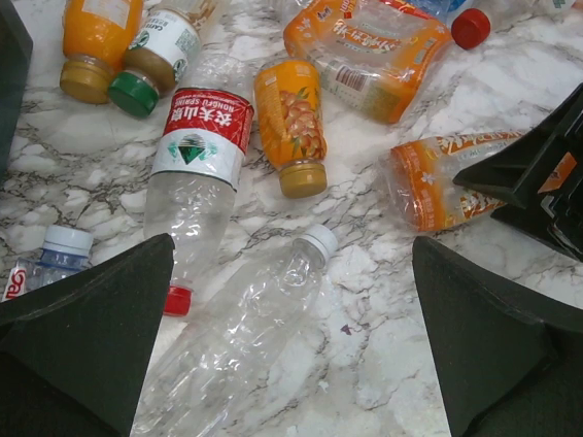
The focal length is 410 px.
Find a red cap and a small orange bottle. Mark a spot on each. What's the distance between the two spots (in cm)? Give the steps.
Red cap: at (470, 29), depth: about 44.5 cm
Small orange bottle: at (104, 1), depth: about 35.2 cm
Gap in the image plane: about 35.9 cm
Depth gap = 44.5 - 35.2 = 9.3 cm
Distance = sqrt(gap in the image plane^2 + depth gap^2) = sqrt(35.9^2 + 9.3^2) = 37.1 cm
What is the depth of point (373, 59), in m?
0.372
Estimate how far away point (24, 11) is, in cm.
40.4
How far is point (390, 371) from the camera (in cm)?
32.5
